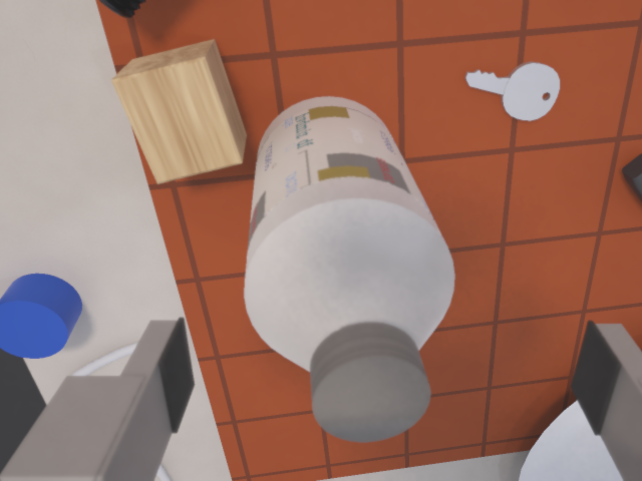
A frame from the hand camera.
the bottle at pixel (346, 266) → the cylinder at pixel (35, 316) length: 194 mm
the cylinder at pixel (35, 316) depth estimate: 273 mm
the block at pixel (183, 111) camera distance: 212 mm
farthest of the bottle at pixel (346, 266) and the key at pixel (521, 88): the key
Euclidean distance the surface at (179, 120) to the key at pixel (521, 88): 154 mm
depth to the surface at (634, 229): 296 mm
